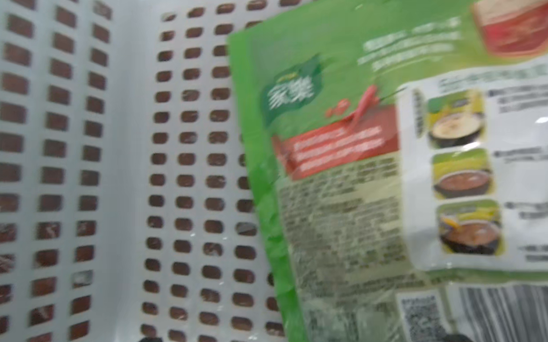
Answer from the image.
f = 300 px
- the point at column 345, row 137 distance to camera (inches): 4.2
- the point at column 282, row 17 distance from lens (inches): 4.9
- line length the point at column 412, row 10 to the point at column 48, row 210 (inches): 6.3
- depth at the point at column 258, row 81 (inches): 5.0
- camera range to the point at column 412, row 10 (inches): 4.1
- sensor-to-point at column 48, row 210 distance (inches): 5.1
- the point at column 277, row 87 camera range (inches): 4.8
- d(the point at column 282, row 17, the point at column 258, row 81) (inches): 1.0
